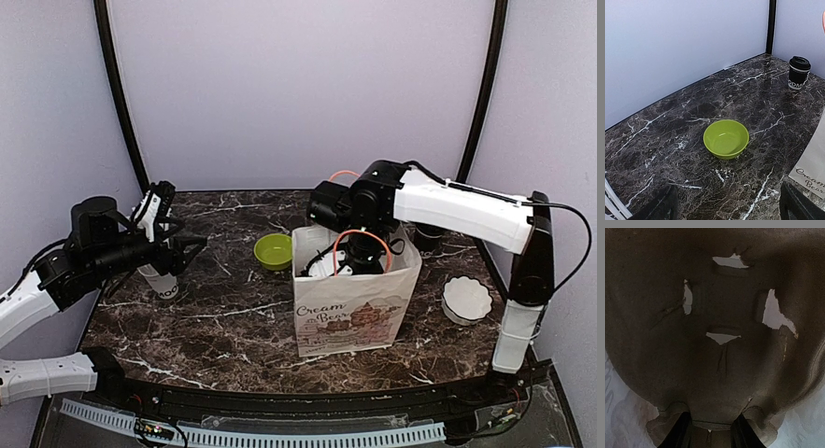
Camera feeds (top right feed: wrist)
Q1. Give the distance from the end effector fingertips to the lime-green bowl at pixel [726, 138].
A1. 333 millimeters

